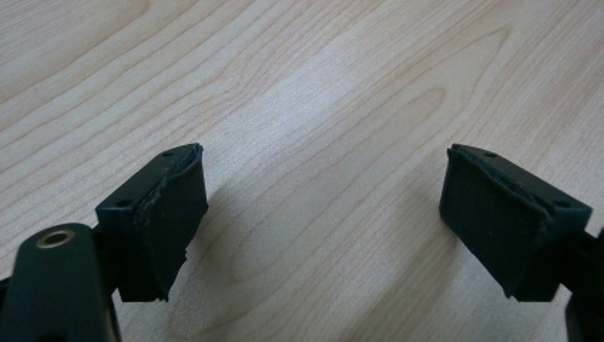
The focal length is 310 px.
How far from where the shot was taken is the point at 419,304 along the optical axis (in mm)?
90

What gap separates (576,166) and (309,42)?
11.1 cm

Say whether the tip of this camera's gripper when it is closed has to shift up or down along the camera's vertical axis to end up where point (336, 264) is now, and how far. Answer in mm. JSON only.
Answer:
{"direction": "down", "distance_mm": 27}

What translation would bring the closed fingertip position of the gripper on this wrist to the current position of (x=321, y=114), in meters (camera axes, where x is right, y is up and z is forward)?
(-0.003, 0.023, 0.005)

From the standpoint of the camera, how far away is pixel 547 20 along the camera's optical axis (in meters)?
0.14

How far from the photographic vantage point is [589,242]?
2.24 inches

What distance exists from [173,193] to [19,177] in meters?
0.07

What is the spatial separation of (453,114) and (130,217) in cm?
11.2

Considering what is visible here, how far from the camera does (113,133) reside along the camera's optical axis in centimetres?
11.3

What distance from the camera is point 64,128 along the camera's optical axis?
4.46 inches

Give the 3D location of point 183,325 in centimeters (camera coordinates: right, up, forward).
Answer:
(-3.4, -4.4, 8.7)

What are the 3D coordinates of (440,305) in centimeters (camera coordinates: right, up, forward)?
(4.1, -3.9, 9.0)

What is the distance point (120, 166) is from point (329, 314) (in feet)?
0.28

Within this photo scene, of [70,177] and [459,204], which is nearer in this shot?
[459,204]

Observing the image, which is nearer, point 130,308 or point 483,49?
point 130,308

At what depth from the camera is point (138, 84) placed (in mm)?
122

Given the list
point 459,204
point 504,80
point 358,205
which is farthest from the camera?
point 504,80

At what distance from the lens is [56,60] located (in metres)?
0.13

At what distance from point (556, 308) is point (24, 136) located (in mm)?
181

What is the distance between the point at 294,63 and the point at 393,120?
4.7cm

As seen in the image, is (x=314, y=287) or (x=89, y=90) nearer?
(x=314, y=287)

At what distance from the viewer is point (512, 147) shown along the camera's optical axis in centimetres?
11.2

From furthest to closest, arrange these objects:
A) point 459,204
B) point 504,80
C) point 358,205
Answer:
point 504,80 → point 358,205 → point 459,204

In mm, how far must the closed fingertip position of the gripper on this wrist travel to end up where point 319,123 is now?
20

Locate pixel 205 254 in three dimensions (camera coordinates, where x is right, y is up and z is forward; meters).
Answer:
(-0.030, -0.026, 0.095)

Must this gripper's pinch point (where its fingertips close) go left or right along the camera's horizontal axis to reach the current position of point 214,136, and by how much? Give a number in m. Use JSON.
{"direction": "left", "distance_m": 0.042}

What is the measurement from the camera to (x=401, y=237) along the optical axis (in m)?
0.10
